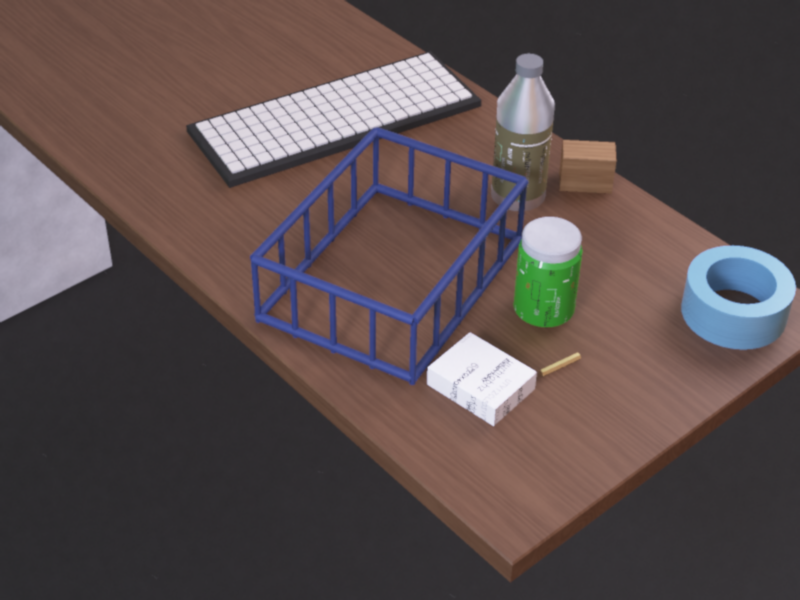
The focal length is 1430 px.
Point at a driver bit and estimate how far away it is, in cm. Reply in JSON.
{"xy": [560, 364], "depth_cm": 151.1}
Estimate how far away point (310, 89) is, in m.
1.86
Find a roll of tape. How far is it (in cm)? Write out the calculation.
Position in the image: (732, 316)
Endpoints: (685, 287), (790, 308)
Size in pixels = √((790 - 685)² + (308 - 287)²) = 107 px
Physical size ≈ 11.2 cm
Distance from the camera = focal length × physical size / size in pixels = 1430 × 11.2 / 107 = 149.7 cm
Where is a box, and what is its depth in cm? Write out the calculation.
Position in the image: (481, 378)
Endpoints: (444, 354), (519, 401)
Size in pixels = √((519 - 444)² + (401 - 354)²) = 89 px
Physical size ≈ 9.2 cm
Distance from the camera = focal length × physical size / size in pixels = 1430 × 9.2 / 89 = 147.8 cm
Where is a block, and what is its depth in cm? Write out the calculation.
Position in the image: (587, 166)
Endpoints: (560, 165), (614, 168)
Size in pixels = √((614 - 560)² + (168 - 165)²) = 54 px
Physical size ≈ 6.4 cm
Distance from the camera = focal length × physical size / size in pixels = 1430 × 6.4 / 54 = 169.5 cm
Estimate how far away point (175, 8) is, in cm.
203.2
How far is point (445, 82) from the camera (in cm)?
187.5
